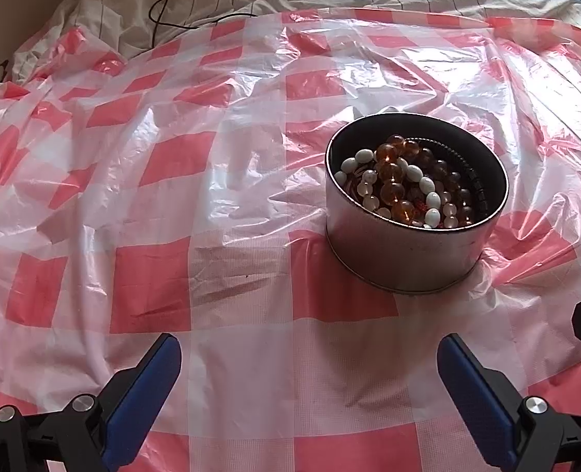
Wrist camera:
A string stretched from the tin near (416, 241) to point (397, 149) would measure 0.06 metres.
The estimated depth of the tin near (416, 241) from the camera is 0.13 metres.
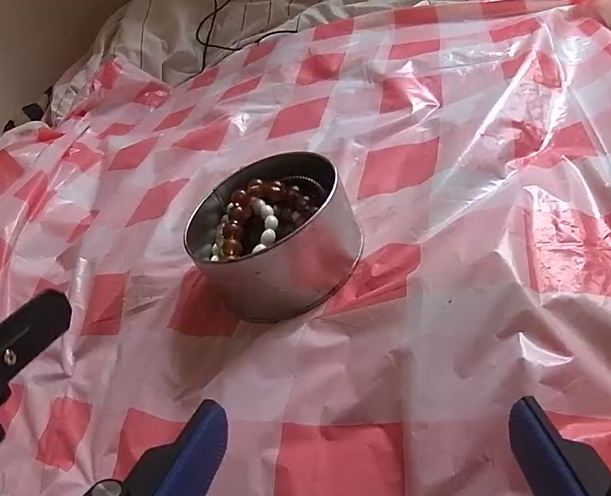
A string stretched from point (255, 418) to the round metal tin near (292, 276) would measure 0.07 metres.
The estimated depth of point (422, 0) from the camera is 0.55 metres.
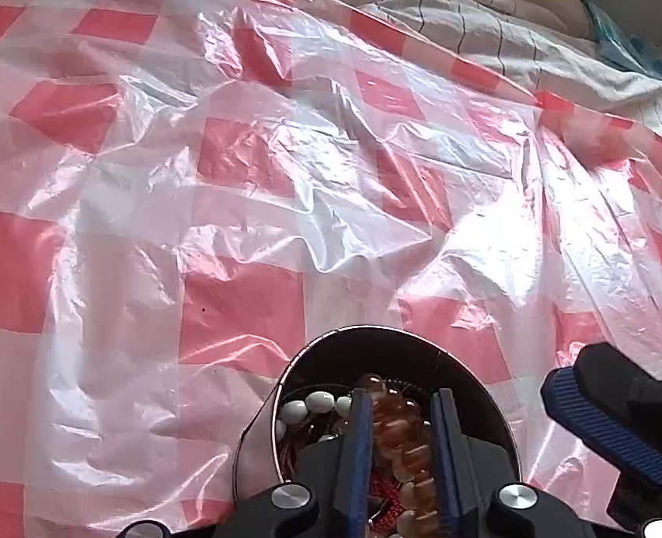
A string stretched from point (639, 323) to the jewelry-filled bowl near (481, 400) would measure 0.20 metres.
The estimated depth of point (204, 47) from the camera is 0.31 metres.
